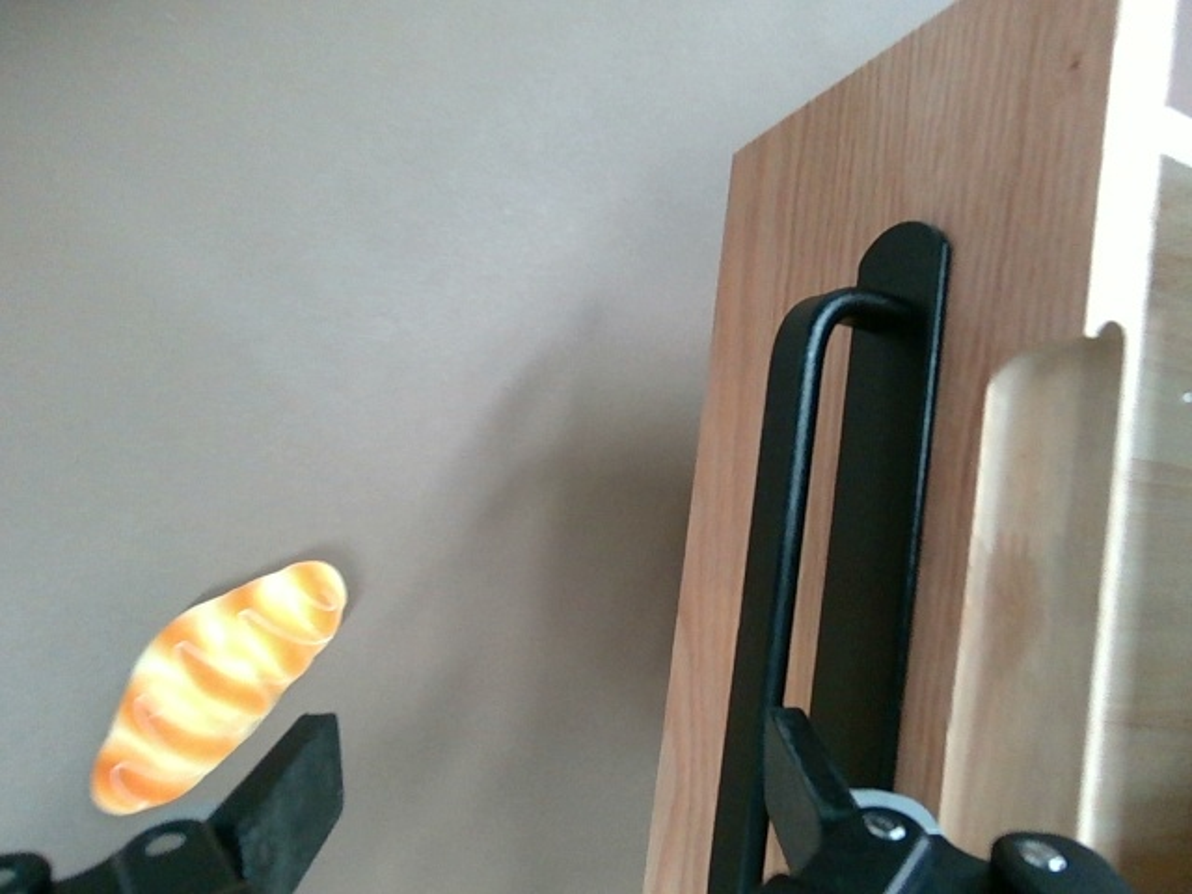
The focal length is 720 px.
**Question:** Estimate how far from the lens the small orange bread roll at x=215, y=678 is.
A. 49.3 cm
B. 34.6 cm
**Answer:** B. 34.6 cm

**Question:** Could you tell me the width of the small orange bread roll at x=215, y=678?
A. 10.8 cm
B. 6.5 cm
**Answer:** B. 6.5 cm

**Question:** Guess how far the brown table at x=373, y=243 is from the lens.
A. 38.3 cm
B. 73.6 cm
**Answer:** A. 38.3 cm

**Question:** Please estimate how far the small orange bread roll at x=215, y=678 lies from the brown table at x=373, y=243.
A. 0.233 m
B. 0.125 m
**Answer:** A. 0.233 m

